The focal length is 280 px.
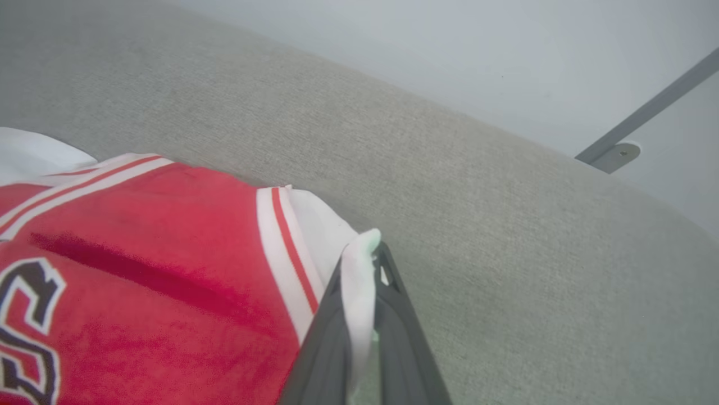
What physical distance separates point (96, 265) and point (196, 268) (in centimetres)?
5.5

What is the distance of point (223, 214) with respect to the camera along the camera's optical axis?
17.0 cm

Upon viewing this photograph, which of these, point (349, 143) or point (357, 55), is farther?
point (357, 55)

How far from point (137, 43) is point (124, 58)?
24mm

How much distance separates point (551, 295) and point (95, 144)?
360 millimetres

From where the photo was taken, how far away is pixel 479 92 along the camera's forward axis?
0.394 meters

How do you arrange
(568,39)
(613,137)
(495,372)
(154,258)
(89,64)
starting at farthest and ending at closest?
(613,137), (568,39), (89,64), (495,372), (154,258)

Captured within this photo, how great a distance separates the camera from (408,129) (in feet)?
0.822

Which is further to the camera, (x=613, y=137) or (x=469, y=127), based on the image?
(x=613, y=137)

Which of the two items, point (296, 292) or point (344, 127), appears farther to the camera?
point (344, 127)

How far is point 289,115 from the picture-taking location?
0.781ft

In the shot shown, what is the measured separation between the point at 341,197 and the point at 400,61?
0.282 metres

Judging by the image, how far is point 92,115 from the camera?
21.5 centimetres

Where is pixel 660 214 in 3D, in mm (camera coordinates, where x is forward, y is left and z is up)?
(253, -292, -11)

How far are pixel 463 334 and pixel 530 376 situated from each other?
0.165 ft

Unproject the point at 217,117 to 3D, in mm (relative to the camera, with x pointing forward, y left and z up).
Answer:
(228, 117, 71)

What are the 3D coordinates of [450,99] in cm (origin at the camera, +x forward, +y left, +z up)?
(42.2, -14.1, 15.8)

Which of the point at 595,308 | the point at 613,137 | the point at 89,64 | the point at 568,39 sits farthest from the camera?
the point at 613,137

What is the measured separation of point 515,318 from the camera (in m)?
0.188

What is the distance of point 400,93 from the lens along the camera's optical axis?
0.896 ft

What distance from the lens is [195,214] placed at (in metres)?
0.166

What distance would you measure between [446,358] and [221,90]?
274 mm

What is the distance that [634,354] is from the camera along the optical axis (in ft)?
0.620
